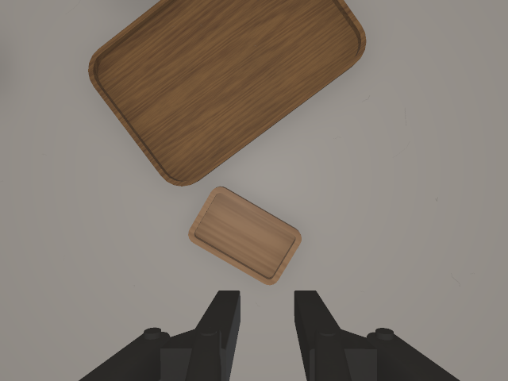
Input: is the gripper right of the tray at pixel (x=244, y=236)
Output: yes
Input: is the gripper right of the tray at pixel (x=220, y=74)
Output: yes
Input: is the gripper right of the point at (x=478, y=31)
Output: no
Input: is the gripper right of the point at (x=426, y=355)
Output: no
